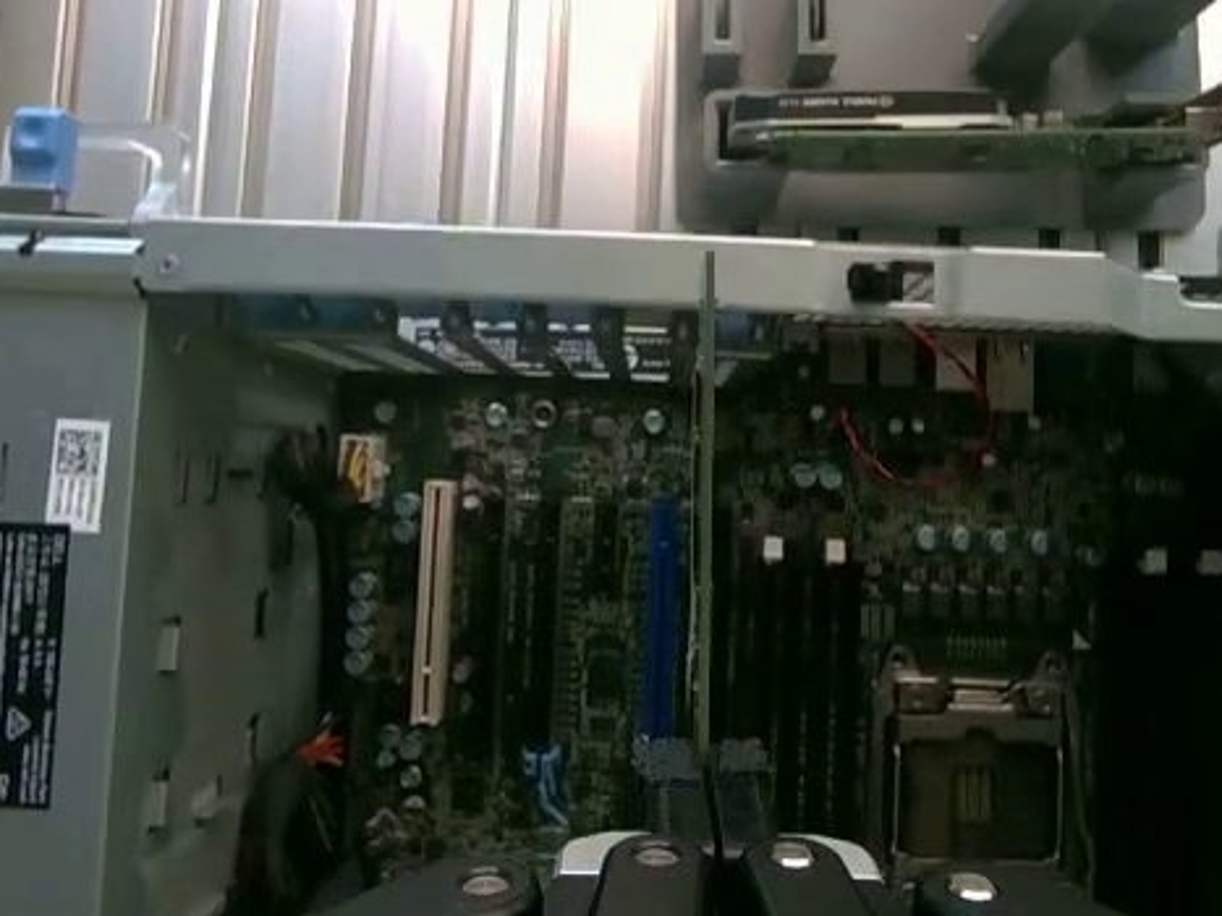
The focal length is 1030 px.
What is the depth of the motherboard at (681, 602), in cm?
37.6
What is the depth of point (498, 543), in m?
0.376
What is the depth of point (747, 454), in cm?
38.2
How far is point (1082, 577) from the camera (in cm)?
37.6
